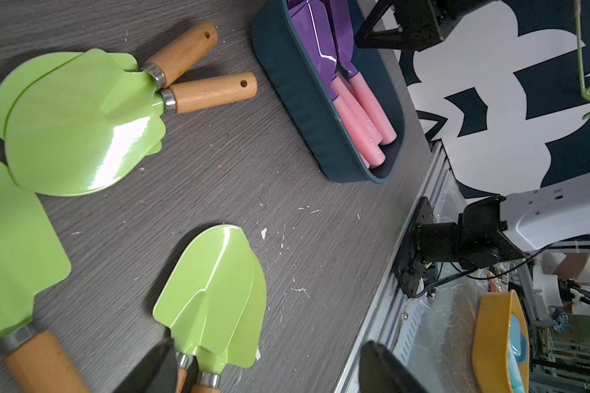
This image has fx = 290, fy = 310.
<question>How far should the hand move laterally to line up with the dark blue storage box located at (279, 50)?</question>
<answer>17 mm right, approximately.</answer>
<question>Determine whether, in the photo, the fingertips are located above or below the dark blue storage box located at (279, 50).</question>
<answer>The fingertips appear below the dark blue storage box located at (279, 50) in the photo.</answer>
